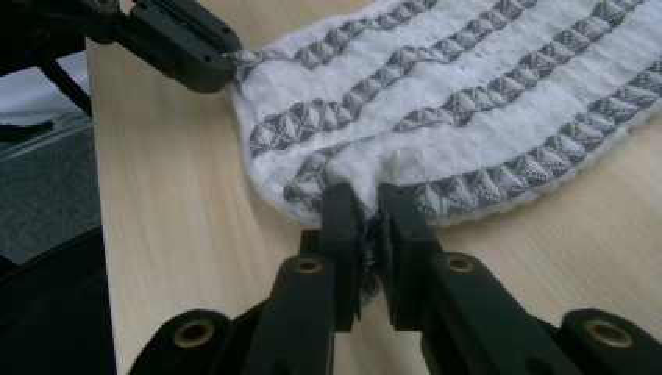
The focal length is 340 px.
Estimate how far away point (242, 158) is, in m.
0.146
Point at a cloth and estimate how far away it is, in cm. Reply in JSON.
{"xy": [453, 99], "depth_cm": 13.6}
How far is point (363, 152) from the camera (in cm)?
11.5
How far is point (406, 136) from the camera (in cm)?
12.1
